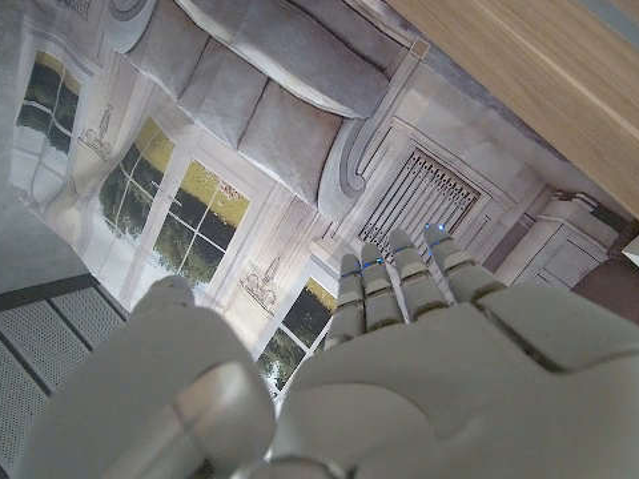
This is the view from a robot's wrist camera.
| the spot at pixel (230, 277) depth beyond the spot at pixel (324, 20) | 148 mm |
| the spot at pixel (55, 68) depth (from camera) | 788 mm |
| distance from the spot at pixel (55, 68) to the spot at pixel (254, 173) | 594 mm |
